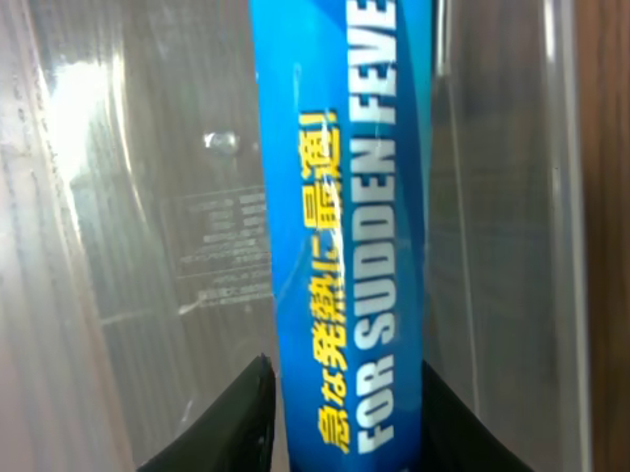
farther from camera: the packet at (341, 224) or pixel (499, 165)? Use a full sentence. Depth comparison of the packet at (341, 224) and pixel (499, 165): the farther is pixel (499, 165).
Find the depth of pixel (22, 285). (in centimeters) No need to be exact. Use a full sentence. From the viewpoint of this photo, pixel (22, 285) is 16 centimeters away.
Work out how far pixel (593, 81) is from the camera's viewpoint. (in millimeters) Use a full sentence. Pixel (593, 81) lies at roughly 160 millimeters from the camera.
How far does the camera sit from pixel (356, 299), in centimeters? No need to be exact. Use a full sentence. The z-distance from the camera to pixel (356, 299) is 6 centimeters.
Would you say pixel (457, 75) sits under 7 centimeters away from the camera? no
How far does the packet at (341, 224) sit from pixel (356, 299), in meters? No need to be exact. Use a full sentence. The estimated distance from the packet at (341, 224) to pixel (356, 299) is 0.01 meters.
